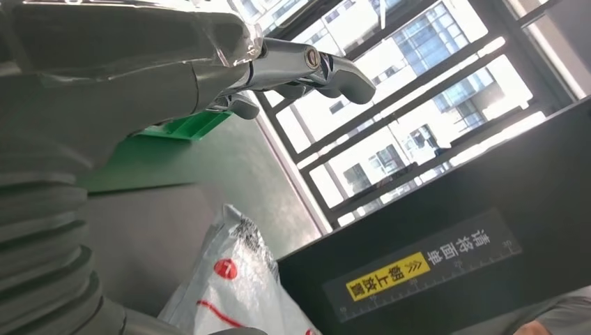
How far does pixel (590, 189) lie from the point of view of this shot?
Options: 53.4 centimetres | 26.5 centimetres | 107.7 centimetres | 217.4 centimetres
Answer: 26.5 centimetres
